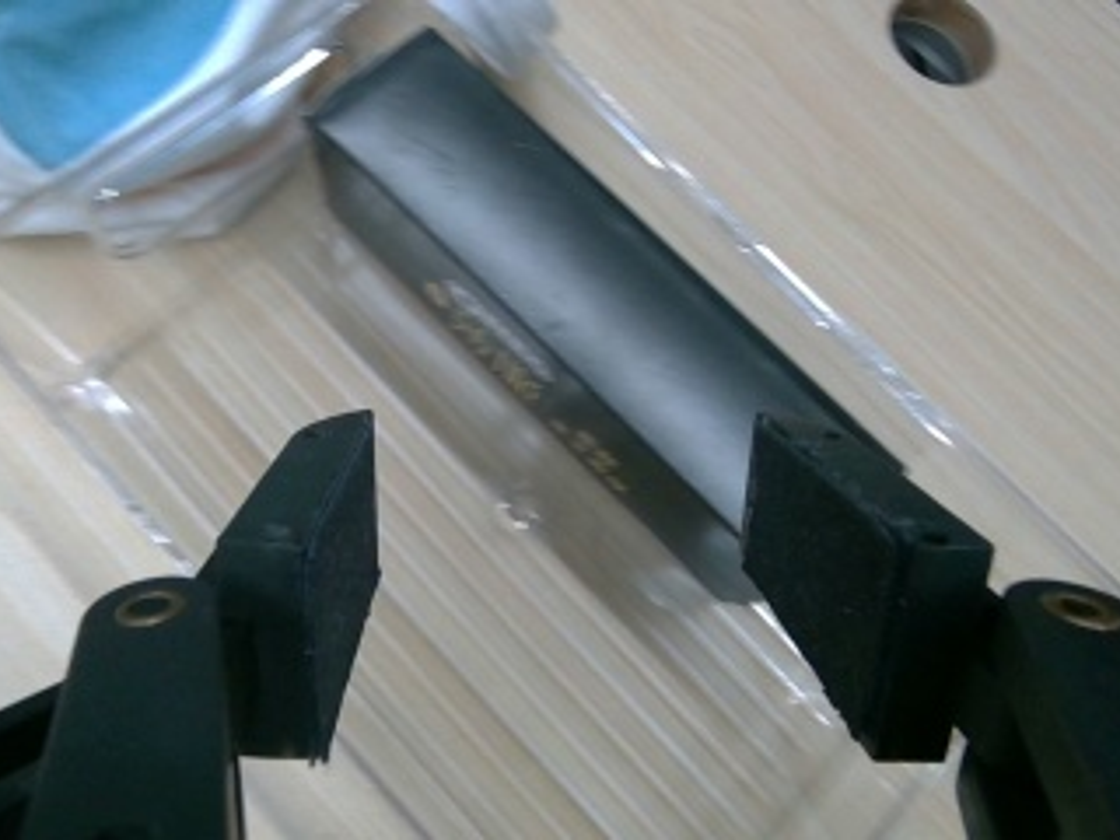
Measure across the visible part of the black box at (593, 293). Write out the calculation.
Physical size: about 6.3 cm
Edge pixels: (506, 382), (651, 235)
Size in pixels = sqrt((651 - 506)^2 + (382 - 235)^2) = 206 px
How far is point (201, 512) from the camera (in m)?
0.235
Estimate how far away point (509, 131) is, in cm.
21.1
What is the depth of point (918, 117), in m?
0.312
